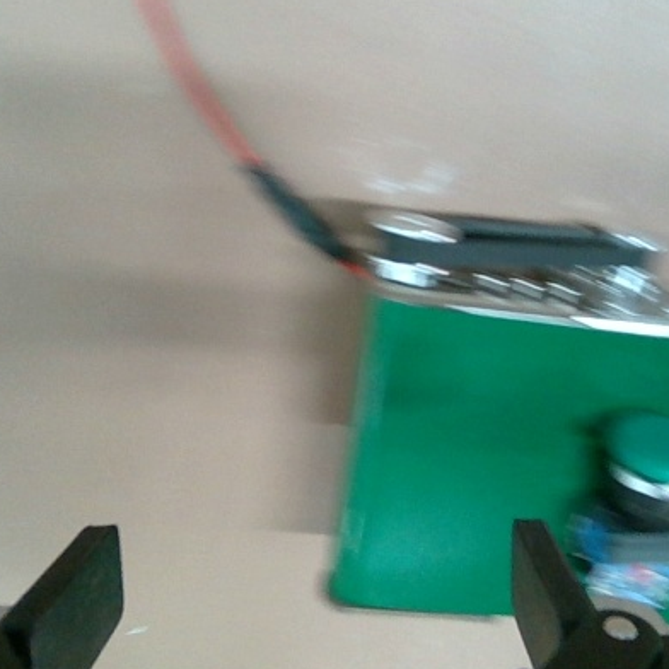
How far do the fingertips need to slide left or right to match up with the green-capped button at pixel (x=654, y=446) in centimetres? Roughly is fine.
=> The arm's lateral step to align the jaws with the green-capped button at pixel (x=654, y=446) is 13 centimetres right.
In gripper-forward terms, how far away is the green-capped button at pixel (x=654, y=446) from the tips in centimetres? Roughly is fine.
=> Looking down the gripper's axis, the fingertips are behind the green-capped button at pixel (x=654, y=446) by 10 centimetres.
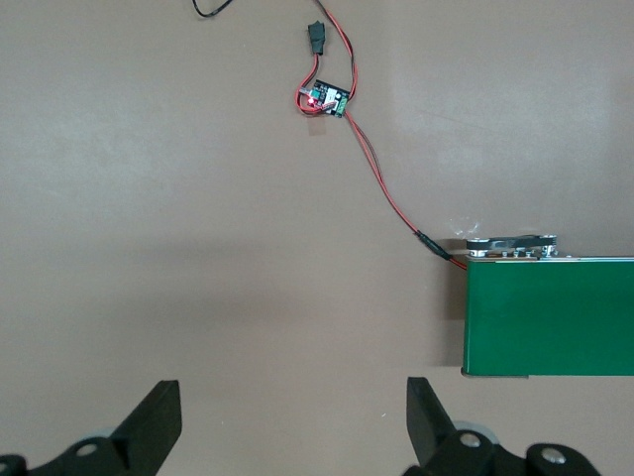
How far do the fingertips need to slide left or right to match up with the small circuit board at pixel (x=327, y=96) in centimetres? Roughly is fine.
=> The arm's lateral step to align the jaws with the small circuit board at pixel (x=327, y=96) is 2 centimetres right.
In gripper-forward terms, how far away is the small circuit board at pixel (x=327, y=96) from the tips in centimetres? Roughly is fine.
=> Looking down the gripper's axis, the fingertips are behind the small circuit board at pixel (x=327, y=96) by 36 centimetres.
